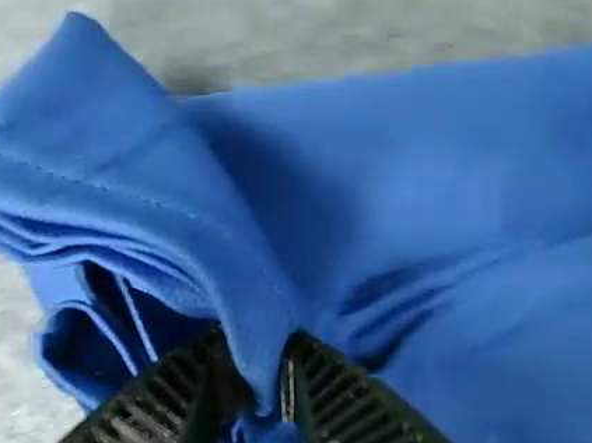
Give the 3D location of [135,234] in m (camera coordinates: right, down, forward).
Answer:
(-0.030, 0.002, 0.119)

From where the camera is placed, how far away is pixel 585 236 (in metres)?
0.18

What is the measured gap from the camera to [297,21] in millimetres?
185

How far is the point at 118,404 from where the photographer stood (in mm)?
101

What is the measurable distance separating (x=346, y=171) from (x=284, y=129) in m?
0.02

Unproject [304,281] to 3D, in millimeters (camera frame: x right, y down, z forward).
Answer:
(2, 17, 178)

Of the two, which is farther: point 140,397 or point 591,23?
point 591,23

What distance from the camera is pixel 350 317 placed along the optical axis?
17.9cm

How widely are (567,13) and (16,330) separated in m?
0.19

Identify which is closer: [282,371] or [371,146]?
[282,371]

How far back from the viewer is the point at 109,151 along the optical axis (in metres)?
0.13

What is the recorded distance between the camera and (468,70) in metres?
0.17

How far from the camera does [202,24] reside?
0.18 meters

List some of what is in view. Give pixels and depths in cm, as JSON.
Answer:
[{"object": "blue shirt", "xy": [482, 228], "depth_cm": 17.9}]

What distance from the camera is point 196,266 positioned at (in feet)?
0.39

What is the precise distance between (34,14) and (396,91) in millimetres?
107

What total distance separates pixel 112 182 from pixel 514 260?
0.374 ft

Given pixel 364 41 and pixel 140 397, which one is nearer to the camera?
pixel 140 397
